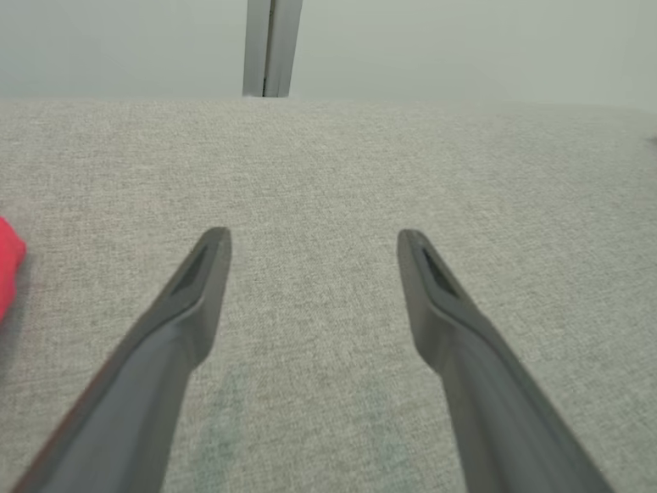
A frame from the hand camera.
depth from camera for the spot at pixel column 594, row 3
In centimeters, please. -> 72.5 centimeters.
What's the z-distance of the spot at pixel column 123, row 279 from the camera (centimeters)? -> 15.7 centimeters.
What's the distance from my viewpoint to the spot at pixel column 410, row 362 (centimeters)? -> 15.7 centimeters.
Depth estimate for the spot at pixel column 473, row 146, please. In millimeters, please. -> 312 millimeters.
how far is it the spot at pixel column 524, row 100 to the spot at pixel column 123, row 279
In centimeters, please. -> 87.1 centimeters.
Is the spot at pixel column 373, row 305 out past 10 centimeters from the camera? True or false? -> True.
